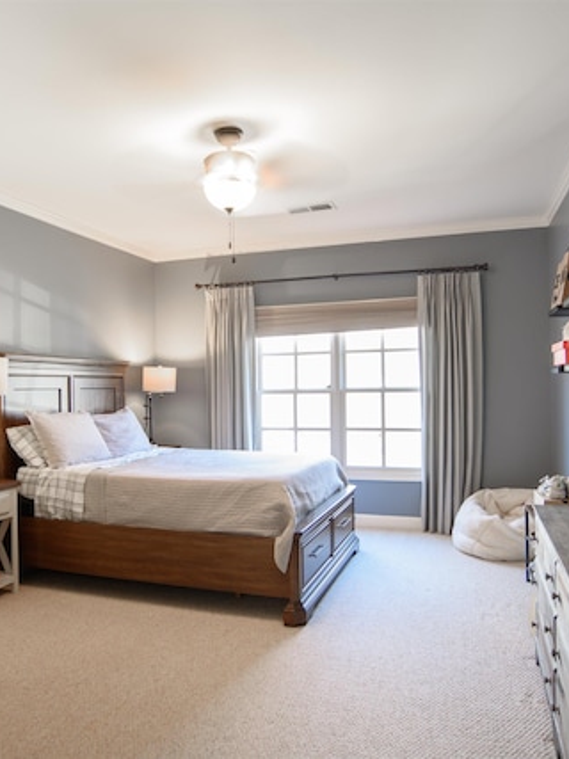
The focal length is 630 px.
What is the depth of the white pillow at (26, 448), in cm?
417.8
